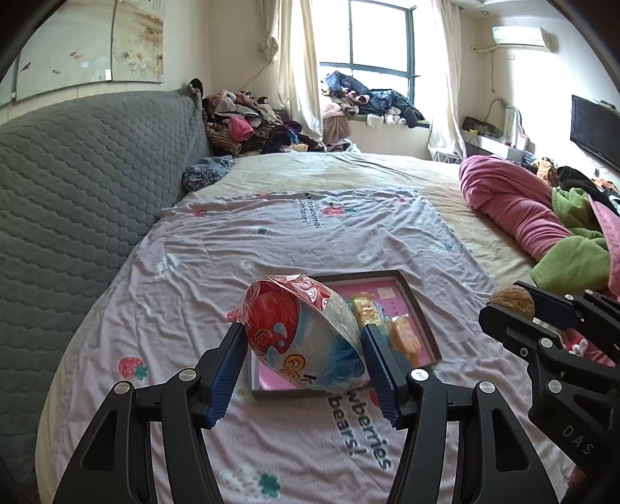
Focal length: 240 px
**Question:** How far is the bedsheet at pixel (194, 271) from where the picture was taken?
**Answer:** 533 millimeters

**Question:** depth of the wrapped toy egg at pixel (304, 333)
**Answer:** 97 millimeters

**Question:** So how far away from us is the surface at (510, 235) in this picture?
**Answer:** 640 millimeters

**Question:** Next, the distance between the surface at (240, 89) and the wrapped toy egg at pixel (304, 333).
**Answer:** 2661 millimeters

**Question:** Please tell me the depth of the surface at (326, 464) as seen from the camera.
**Answer:** 232 millimeters

**Question:** the camera and the surface at (238, 333) more than 73 millimeters apart?
**Answer:** yes

